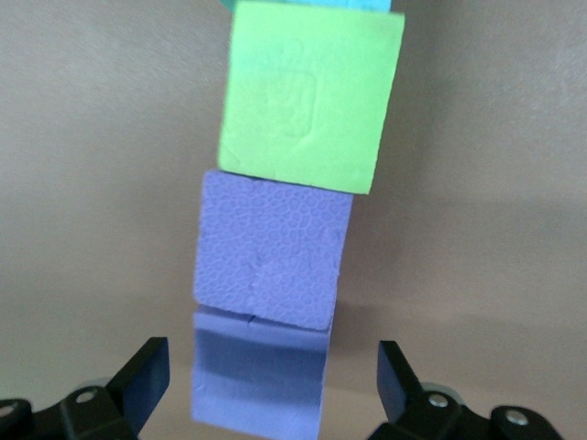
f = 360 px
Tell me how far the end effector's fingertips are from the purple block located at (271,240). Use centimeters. 6.1 cm away.
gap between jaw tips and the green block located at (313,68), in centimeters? Roughly 12.4 cm.
